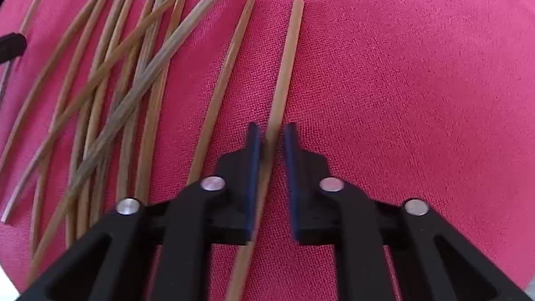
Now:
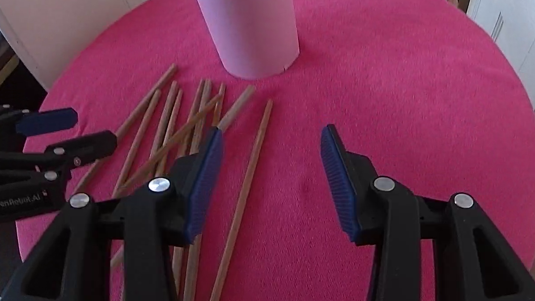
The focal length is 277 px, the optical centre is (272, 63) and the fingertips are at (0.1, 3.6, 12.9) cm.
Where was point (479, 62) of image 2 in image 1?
out of view
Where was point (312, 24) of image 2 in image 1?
out of view
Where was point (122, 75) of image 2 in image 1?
out of view
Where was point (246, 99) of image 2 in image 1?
out of view
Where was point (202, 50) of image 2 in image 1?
out of view
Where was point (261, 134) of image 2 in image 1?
[235, 47]
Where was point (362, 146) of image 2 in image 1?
[380, 81]
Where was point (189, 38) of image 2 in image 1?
out of view
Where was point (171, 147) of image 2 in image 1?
[114, 63]
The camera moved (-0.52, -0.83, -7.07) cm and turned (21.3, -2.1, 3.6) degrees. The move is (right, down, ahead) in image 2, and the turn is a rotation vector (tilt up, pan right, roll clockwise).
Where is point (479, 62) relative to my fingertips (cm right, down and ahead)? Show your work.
Match in image 1: out of view, so can't triangulate
Depth ≈ 22.0 cm
Right of the camera ≈ 20.8 cm
Down from the camera ≈ -0.1 cm
Offset = (right, down, depth) − fingertips = (20.8, -0.1, 22.0) − (0.1, 3.6, 12.9) = (20.7, -3.7, 9.1) cm
If I closed now, would that point be between the fingertips? no
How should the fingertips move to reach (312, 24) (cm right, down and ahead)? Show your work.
Match in image 1: out of view, so can't triangulate
Depth ≈ 29.9 cm
Right of the camera = (x − centre x) × depth / focal length = (312 − 272) × 29.9 / 277 = 4.3 cm
Down from the camera = (y − centre y) × depth / focal length = (24 − 63) × 29.9 / 277 = -4.2 cm
Offset = (right, down, depth) − fingertips = (4.3, -4.2, 29.9) − (0.1, 3.6, 12.9) = (4.2, -7.8, 17.0) cm
If I closed now, would that point be between the fingertips? no
